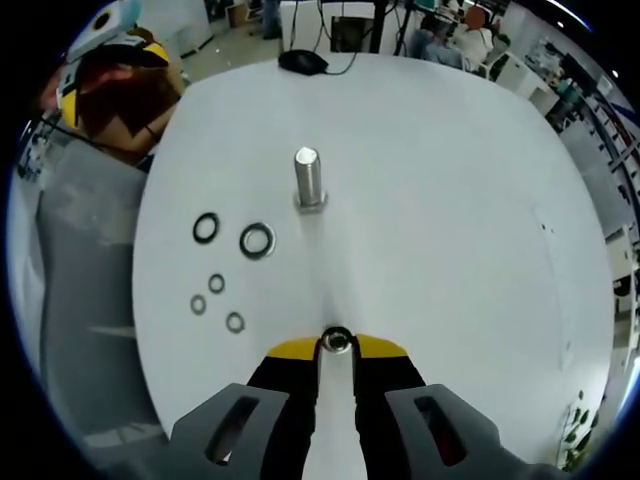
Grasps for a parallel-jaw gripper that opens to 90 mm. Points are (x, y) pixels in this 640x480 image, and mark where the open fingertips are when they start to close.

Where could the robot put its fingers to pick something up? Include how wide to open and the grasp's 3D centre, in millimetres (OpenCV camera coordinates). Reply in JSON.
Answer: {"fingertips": [[279, 181], [339, 178]], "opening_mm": 51, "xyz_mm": [-15, -54, 171]}

